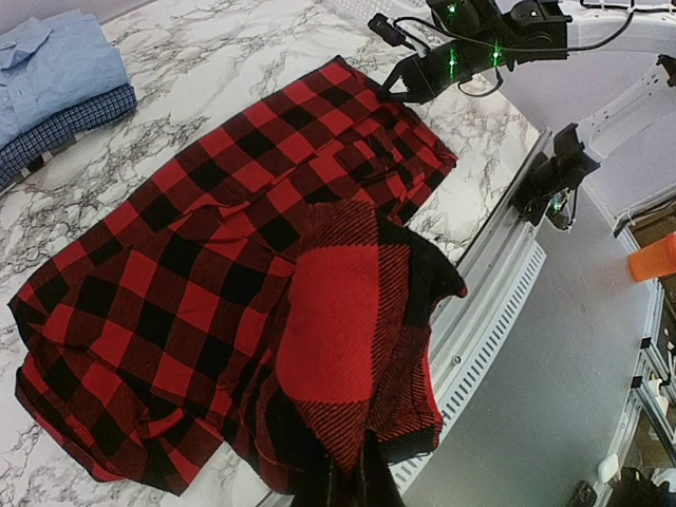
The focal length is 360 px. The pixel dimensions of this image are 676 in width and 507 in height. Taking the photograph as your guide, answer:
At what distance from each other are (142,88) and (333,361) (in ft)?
1.704

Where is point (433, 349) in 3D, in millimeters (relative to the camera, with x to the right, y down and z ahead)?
(113, 112, 434)

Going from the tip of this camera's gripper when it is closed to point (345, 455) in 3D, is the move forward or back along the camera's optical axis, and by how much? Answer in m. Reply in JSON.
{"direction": "back", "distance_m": 0.020}

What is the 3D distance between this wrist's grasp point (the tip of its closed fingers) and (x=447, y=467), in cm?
38.4

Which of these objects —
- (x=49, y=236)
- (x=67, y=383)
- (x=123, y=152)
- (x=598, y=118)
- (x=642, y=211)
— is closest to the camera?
(x=67, y=383)

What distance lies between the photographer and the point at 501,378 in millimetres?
454

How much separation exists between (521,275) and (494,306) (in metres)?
0.086

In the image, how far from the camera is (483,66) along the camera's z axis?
0.381m

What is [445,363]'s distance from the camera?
432 mm

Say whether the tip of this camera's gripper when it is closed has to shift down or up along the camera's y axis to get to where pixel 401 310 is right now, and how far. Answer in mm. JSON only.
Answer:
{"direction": "up", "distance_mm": 40}

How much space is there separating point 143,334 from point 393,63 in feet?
1.953

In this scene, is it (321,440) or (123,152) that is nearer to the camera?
(321,440)

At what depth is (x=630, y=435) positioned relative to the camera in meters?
0.516

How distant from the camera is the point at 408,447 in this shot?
99 millimetres

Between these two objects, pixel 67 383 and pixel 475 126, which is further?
pixel 475 126

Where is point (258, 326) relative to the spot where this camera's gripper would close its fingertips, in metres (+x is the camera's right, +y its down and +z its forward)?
(-0.089, 0.014, 0.257)

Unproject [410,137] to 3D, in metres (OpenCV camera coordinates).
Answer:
(0.100, -0.187, 0.517)

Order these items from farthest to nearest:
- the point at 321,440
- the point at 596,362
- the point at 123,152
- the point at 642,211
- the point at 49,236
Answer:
the point at 642,211, the point at 596,362, the point at 123,152, the point at 49,236, the point at 321,440

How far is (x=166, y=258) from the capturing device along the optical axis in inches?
13.28

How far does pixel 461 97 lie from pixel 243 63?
1.336 ft

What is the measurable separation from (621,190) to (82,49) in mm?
1050

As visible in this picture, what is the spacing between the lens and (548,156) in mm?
662

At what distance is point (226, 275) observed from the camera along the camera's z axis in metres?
0.355

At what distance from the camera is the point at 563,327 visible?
1.724ft

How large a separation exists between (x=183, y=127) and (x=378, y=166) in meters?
0.271

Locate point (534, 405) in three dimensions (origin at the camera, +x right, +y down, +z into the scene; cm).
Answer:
(28.9, 22.0, 45.9)

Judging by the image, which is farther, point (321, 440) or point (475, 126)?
point (475, 126)
